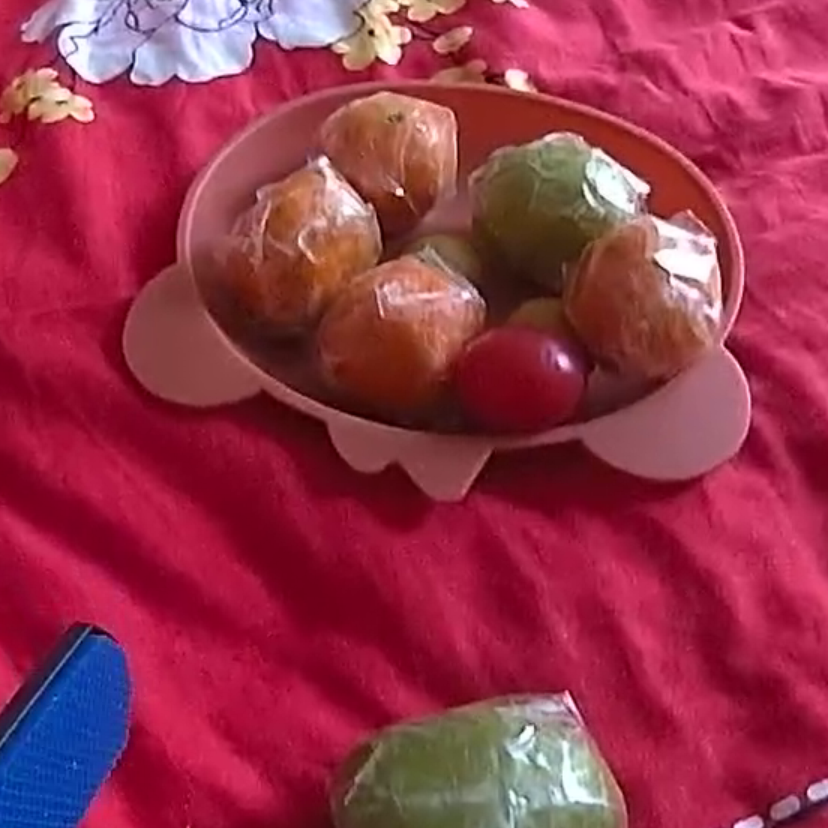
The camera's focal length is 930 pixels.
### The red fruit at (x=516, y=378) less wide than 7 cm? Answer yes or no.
yes

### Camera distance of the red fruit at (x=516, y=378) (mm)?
212 mm

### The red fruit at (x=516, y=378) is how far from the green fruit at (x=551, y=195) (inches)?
2.2 in

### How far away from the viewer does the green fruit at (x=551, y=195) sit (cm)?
23.9 cm

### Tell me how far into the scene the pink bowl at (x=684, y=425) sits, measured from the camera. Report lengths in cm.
22.0 cm

